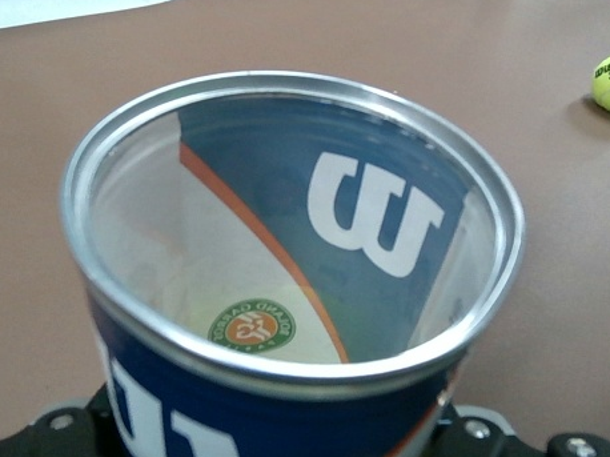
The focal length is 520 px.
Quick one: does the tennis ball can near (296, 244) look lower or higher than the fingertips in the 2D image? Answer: Higher
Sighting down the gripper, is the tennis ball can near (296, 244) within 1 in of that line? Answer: No
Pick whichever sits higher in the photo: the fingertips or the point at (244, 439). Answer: The fingertips
